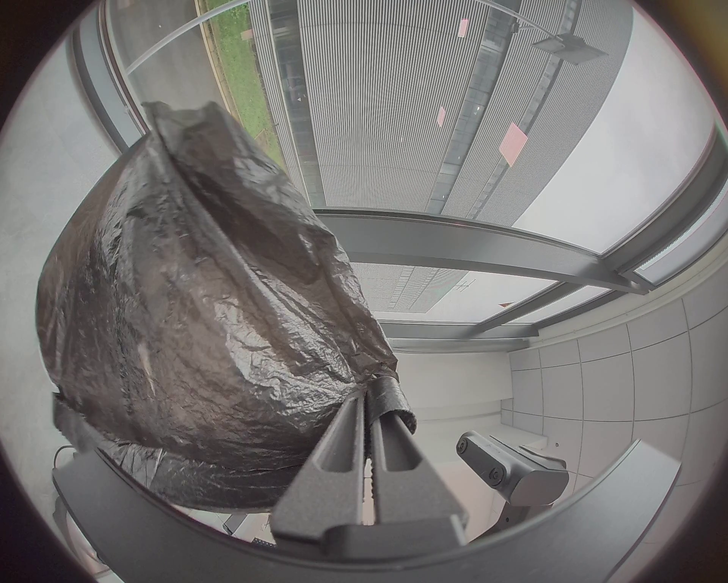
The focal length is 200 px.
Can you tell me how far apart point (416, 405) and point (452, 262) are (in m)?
2.422

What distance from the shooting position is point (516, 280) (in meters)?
1.036

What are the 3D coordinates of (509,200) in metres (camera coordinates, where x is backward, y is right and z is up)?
(-0.532, 0.493, 0.311)

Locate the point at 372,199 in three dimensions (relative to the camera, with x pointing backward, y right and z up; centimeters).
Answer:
(-60.1, 2.9, 30.1)

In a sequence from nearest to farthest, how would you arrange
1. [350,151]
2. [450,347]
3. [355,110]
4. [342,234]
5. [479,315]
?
[355,110]
[350,151]
[342,234]
[479,315]
[450,347]

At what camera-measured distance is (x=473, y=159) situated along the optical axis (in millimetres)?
422

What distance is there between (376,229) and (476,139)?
0.383 m

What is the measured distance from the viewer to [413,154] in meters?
0.438

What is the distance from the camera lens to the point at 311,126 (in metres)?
0.375

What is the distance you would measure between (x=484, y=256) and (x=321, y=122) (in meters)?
0.617

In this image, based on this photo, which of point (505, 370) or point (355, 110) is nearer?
point (355, 110)

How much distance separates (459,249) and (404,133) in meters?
0.384

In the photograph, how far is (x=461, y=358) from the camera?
249.7 centimetres

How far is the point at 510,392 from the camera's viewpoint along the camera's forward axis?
2340mm

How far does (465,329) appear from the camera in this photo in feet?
6.726

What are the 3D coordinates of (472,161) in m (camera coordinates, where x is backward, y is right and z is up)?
(-0.427, 0.292, 0.353)

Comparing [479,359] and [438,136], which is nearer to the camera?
[438,136]

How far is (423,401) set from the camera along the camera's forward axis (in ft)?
7.762

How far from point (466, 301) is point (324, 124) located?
1.438m

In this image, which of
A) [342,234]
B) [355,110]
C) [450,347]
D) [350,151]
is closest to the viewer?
[355,110]

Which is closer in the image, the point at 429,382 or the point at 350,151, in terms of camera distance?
the point at 350,151

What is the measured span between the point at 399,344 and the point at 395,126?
6.834 ft

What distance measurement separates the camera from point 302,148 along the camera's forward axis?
1.415ft
